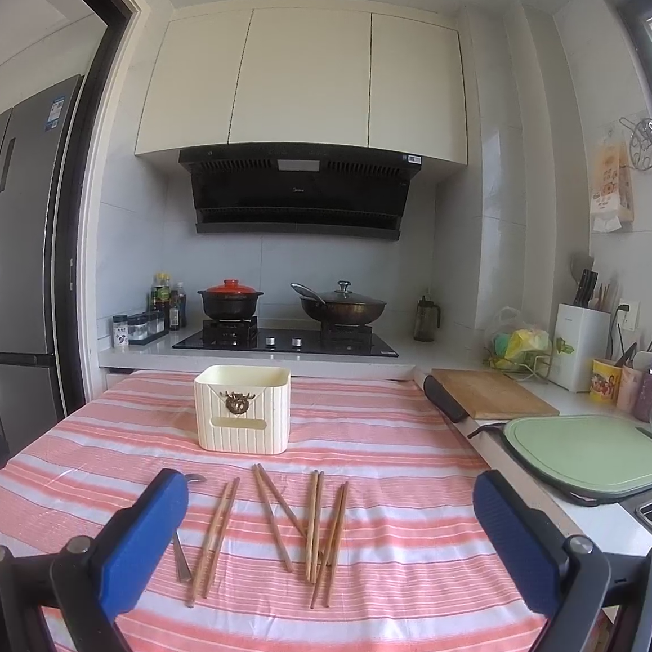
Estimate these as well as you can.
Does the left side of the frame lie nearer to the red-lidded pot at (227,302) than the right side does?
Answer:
yes
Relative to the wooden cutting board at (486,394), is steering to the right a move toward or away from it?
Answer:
toward
